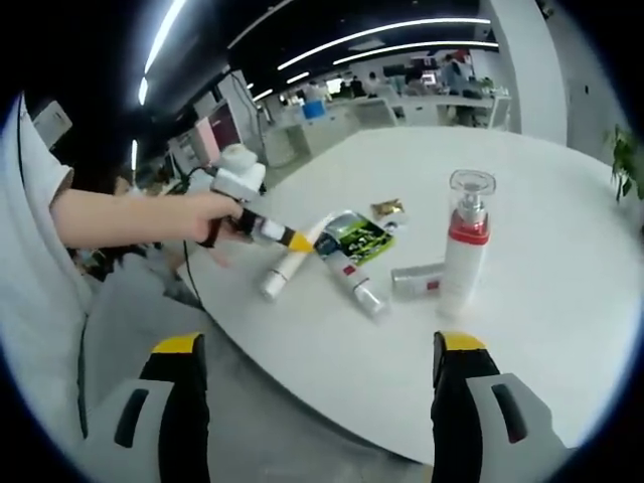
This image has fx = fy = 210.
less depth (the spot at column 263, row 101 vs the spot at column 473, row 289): The spot at column 473, row 289.
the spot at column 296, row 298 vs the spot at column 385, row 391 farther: The spot at column 296, row 298.
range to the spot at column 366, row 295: 25.7 cm.
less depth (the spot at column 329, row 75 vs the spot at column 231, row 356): The spot at column 231, row 356.
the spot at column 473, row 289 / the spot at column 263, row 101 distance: 559.5 cm.
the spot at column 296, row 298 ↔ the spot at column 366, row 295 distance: 11.7 cm.
